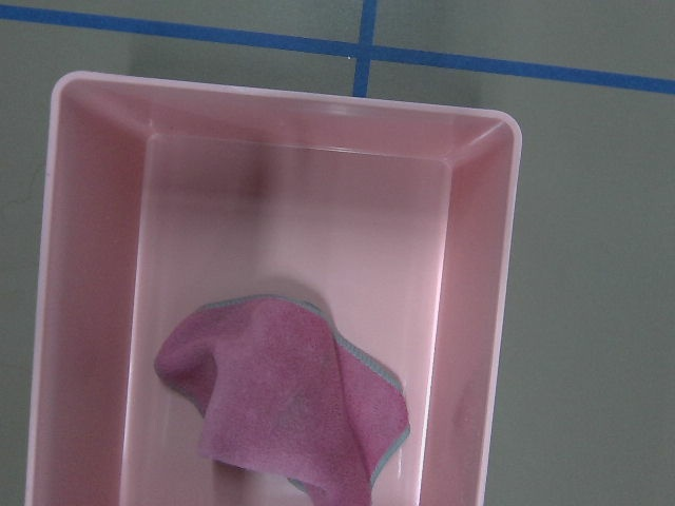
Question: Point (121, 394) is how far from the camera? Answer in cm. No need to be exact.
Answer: Approx. 35 cm

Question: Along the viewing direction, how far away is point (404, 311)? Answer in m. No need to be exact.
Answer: Approx. 0.36 m

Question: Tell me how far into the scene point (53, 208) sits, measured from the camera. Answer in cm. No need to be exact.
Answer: Approx. 26 cm

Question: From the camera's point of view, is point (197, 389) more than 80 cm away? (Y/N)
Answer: N

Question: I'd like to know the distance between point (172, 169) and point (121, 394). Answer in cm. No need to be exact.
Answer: Approx. 17 cm

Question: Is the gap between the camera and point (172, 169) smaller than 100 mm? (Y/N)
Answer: N

